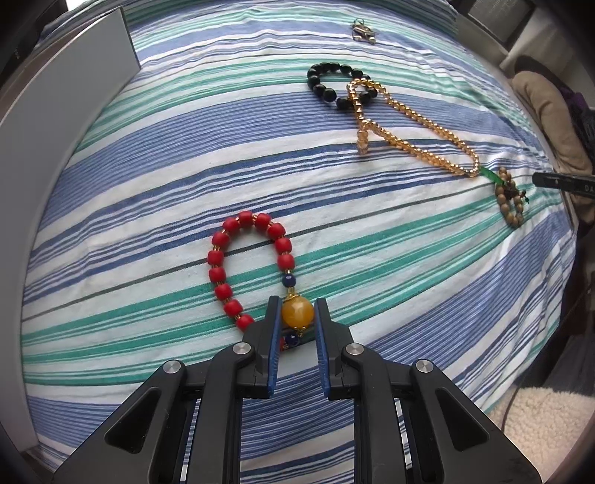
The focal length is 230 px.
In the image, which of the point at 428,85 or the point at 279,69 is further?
the point at 428,85

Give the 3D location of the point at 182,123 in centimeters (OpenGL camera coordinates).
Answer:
(-8.6, 9.5, -14.3)

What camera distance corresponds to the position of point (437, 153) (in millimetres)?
170

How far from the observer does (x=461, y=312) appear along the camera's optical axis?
136 millimetres

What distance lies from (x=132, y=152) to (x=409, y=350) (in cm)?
24.0

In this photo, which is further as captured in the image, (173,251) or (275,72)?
(275,72)

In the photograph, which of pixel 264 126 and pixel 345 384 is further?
pixel 264 126

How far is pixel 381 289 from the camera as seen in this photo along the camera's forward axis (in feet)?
0.43

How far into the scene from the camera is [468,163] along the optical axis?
17.6cm

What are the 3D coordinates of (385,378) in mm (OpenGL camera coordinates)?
(29, -42, -61)

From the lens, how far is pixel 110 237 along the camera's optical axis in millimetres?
116

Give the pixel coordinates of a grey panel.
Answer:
(56, 112)

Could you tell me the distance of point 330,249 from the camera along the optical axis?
134 mm

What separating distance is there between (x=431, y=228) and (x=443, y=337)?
0.08m

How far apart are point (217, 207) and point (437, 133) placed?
0.22 meters

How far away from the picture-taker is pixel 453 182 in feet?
0.54

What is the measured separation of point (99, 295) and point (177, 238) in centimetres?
6.9

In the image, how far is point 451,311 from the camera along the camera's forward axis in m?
0.14

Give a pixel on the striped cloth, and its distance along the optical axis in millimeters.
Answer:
(186, 156), 136 millimeters

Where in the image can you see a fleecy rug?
(539, 421)

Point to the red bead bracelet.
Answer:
(238,261)
